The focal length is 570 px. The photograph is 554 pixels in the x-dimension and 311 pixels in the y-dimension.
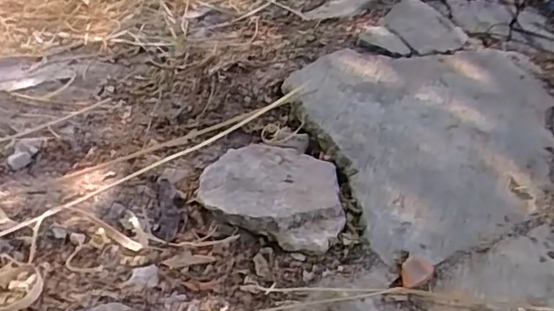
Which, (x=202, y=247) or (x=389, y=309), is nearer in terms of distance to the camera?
(x=389, y=309)

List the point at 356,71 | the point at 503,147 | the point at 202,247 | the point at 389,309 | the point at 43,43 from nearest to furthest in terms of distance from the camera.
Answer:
1. the point at 389,309
2. the point at 202,247
3. the point at 503,147
4. the point at 356,71
5. the point at 43,43

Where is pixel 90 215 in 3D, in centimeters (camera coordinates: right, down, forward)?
(-26.0, 8.4, 80.4)

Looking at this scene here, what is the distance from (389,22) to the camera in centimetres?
121.7

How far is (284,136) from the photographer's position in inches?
36.84

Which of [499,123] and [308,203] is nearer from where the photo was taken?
[308,203]

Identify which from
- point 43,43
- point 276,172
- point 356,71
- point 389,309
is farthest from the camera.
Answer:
point 43,43

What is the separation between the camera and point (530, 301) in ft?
2.305

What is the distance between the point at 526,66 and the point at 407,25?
258 mm

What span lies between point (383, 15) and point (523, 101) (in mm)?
353

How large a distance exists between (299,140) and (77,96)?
19.93 inches

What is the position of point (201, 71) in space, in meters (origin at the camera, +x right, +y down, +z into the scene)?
(-0.148, -0.165, 1.127)

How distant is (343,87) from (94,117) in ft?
1.534

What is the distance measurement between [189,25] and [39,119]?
0.467 meters

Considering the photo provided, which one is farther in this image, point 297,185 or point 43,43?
point 43,43

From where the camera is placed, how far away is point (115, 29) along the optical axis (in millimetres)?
1404

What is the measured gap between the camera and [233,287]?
70.5 centimetres

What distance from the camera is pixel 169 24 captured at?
1.401 m

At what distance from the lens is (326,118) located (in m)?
0.932

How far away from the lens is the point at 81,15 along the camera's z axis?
1.479 m

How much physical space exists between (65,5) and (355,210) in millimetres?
1137

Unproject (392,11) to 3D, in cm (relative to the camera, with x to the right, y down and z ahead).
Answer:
(25.2, -31.4, 125.0)

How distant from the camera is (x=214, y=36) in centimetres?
126.4
